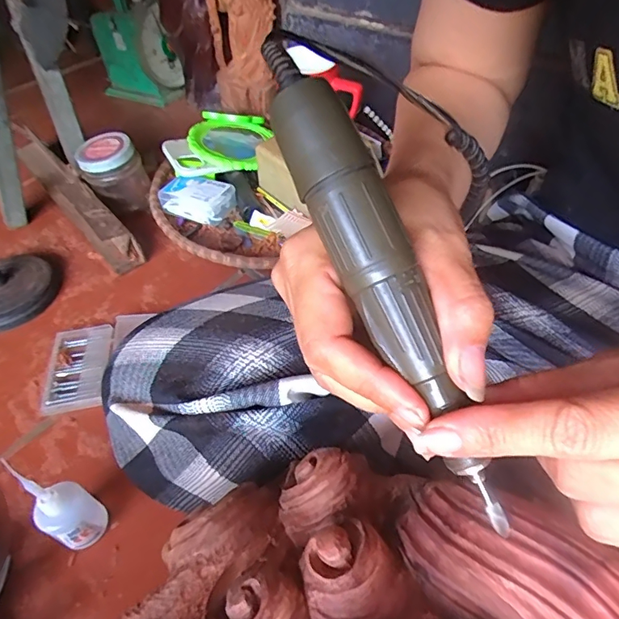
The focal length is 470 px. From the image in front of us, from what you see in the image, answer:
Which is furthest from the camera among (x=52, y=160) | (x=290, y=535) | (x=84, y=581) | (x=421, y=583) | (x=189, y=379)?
(x=52, y=160)

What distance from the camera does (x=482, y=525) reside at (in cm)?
17.1

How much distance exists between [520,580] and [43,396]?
44.2 cm

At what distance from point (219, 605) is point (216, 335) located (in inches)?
5.94

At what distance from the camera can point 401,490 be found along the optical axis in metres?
0.207

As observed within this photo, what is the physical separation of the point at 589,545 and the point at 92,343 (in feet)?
1.537

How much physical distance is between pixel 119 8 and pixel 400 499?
2.814 feet

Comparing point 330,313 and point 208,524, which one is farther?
point 208,524

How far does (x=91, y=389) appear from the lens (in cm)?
45.8

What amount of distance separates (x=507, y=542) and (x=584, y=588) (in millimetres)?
24

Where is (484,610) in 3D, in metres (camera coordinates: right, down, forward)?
(0.058, 0.099, 0.156)

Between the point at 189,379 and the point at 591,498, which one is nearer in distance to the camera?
the point at 591,498

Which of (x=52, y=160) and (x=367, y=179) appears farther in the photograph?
(x=52, y=160)

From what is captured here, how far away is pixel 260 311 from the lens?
0.306 metres

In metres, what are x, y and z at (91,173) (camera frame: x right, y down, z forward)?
(-0.267, -0.167, 0.580)

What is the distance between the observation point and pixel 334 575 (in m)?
0.167

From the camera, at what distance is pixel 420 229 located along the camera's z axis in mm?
177

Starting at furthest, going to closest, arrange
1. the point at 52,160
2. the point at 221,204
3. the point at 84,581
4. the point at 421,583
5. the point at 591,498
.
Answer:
the point at 52,160 > the point at 221,204 > the point at 84,581 > the point at 421,583 > the point at 591,498

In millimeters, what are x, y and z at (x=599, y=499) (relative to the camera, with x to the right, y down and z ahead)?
(87, 57, 143)

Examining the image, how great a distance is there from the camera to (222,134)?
678 mm

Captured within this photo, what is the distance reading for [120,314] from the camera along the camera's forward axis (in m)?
0.512

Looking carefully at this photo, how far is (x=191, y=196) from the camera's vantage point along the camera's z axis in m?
0.592

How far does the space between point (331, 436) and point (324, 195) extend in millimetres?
155
